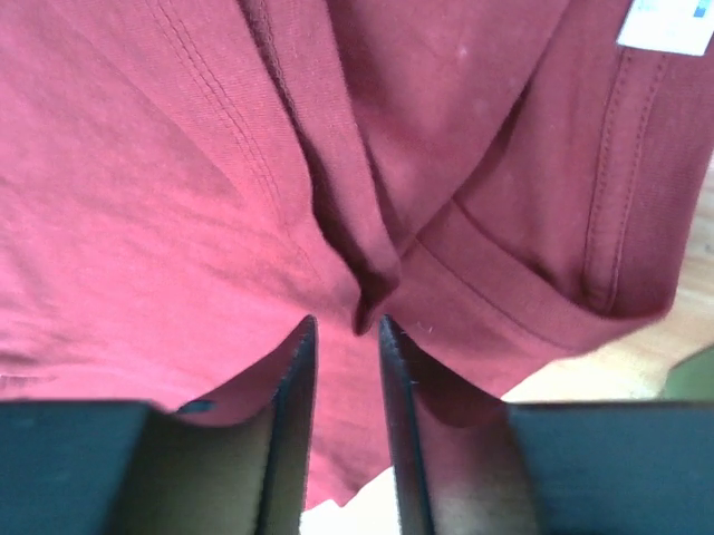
Input: If a spotlight crossed the photo starting at the left edge, would it light the red cloth seen at (227, 169) before or after lighting the centre?
Output: Before.
Input: Sharing only one half of the picture, left or right, which half would mostly leave out the red cloth seen at (227, 169)?
Output: Right.
Input: Does a leftward nudge carry the label seen at (677, 27) away from the centre or toward the centre of the image?
Output: Toward the centre.
Input: Suppose a camera move to centre the label seen at (677, 27) is too large. Which side of centre will the label seen at (677, 27) end up on, right or left?
Output: Left.
